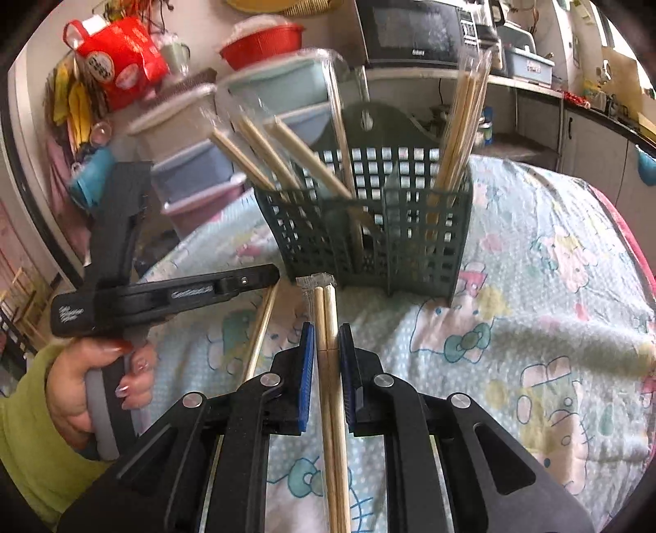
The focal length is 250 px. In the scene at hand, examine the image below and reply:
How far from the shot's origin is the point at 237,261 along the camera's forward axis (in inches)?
12.53

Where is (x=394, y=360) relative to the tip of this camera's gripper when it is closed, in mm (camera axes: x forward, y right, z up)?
(46, 50, -32)

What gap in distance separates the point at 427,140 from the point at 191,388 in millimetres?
303

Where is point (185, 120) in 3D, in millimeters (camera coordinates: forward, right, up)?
(576, -422, 449)

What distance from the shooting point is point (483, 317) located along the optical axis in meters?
0.175

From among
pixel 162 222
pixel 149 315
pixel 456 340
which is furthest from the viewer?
pixel 162 222

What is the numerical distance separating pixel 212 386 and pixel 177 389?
0.041 metres

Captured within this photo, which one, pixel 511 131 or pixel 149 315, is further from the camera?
pixel 511 131

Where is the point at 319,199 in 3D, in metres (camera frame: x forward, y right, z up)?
(0.185, -0.005, 0.053)

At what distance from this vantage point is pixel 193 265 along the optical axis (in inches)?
13.44

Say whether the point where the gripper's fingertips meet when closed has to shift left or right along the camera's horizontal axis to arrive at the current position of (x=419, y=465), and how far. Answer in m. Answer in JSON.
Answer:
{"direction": "right", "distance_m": 0.021}

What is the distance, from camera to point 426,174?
20.4 centimetres

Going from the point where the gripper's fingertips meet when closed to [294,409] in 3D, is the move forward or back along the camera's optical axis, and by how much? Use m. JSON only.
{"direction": "back", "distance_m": 0.062}

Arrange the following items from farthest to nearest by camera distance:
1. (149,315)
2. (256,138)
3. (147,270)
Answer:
1. (147,270)
2. (256,138)
3. (149,315)

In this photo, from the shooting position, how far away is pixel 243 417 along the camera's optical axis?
0.192ft

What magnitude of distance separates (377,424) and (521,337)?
163 millimetres

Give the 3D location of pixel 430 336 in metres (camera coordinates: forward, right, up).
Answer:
(0.182, 0.083, -0.053)

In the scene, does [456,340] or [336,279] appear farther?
[336,279]

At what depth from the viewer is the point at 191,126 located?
0.599 meters

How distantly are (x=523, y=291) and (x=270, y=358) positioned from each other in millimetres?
242

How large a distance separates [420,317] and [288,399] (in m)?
0.156

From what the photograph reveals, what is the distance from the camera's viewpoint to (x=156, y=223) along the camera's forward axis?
1021mm

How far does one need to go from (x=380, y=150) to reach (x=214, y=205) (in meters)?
0.696

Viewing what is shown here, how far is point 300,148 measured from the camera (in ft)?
0.453

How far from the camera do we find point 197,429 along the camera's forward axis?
53mm

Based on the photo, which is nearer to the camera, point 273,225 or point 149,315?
point 149,315

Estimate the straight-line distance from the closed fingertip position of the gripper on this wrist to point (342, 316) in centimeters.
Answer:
9.1
